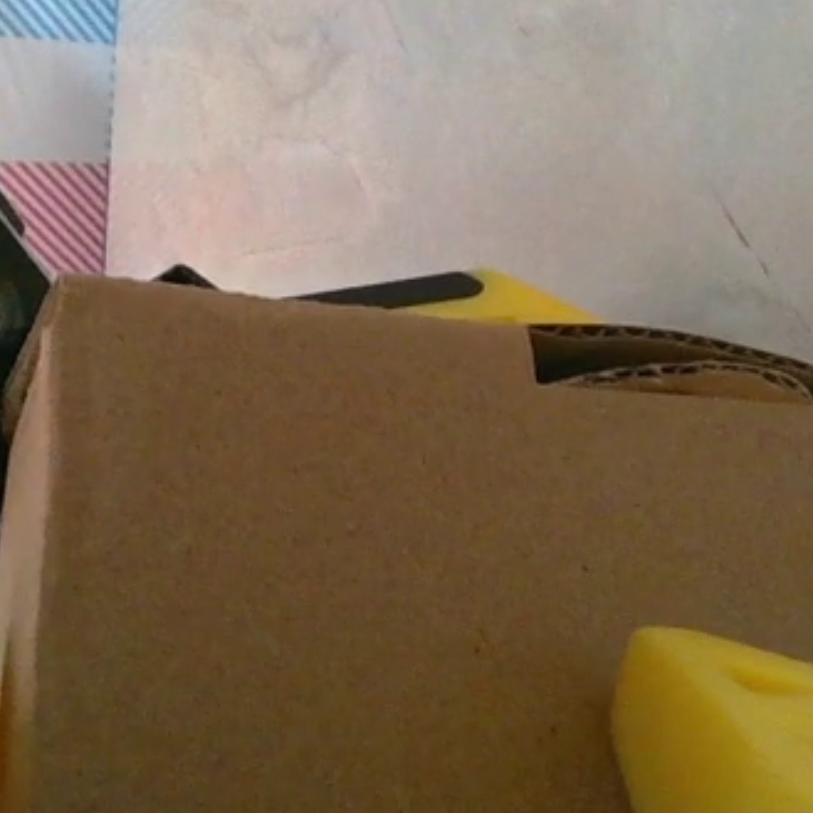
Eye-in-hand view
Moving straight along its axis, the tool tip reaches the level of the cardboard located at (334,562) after 0.6 centimeters.
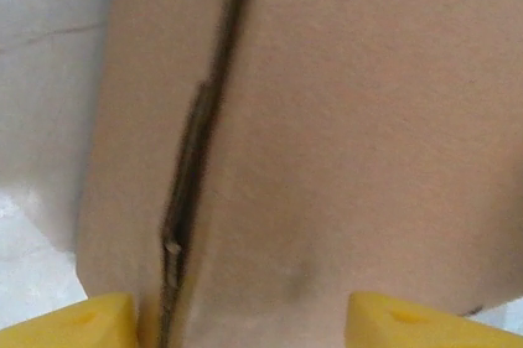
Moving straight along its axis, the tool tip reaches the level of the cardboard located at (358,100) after 1.2 centimeters.
